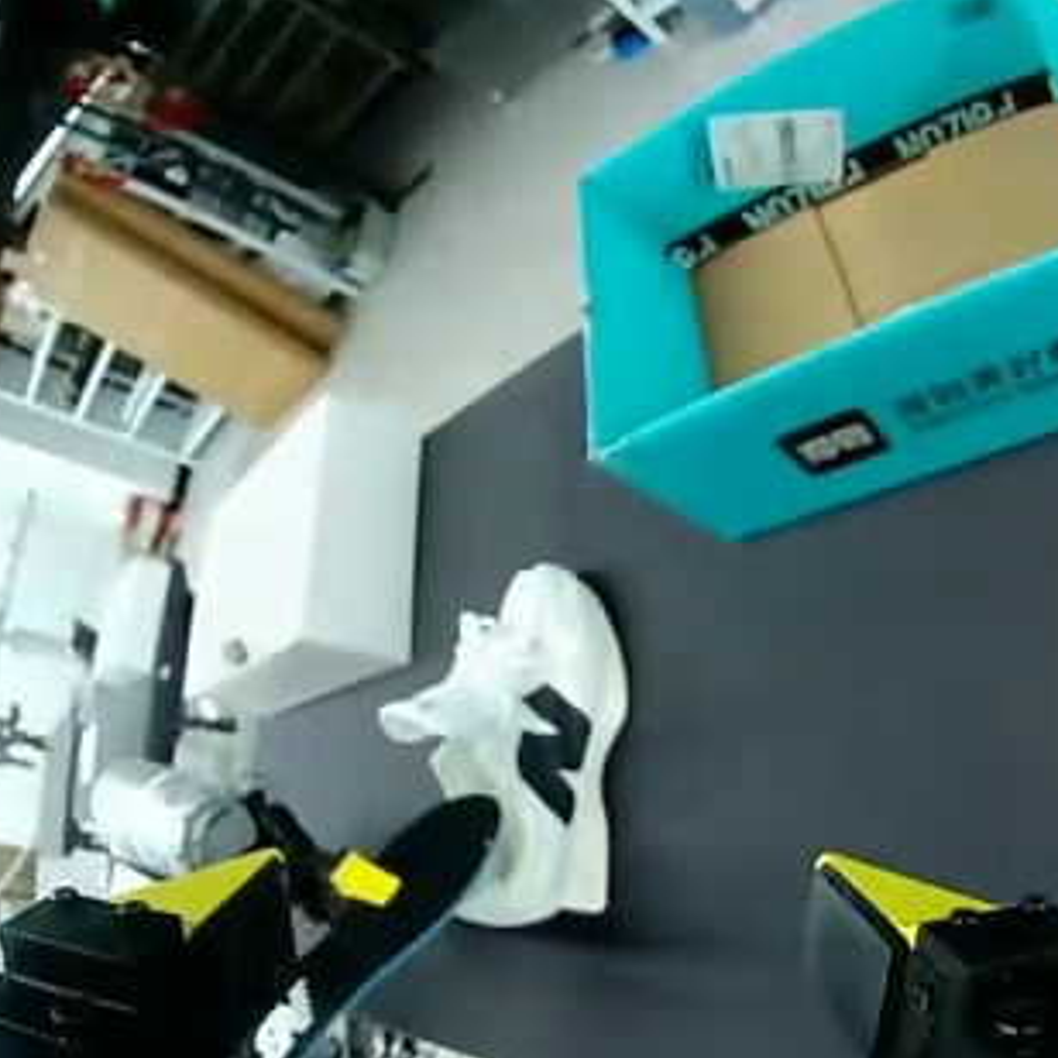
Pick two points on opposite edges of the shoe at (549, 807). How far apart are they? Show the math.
Physical size ≈ 25.1 cm
Endpoints: (474, 617), (592, 913)
Size in pixels = √((592 - 474)² + (913 - 617)²) = 319 px
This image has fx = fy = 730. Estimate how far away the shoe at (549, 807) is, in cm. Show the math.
Distance = focal length · physical size / size in pixels = 730 · 25.1 / 319 = 57.4 cm
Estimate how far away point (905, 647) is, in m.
0.41
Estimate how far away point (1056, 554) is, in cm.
35.4
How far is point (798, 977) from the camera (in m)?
0.40
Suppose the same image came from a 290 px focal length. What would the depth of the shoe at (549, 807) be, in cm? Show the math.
Distance = focal length · physical size / size in pixels = 290 · 25.1 / 319 = 22.8 cm
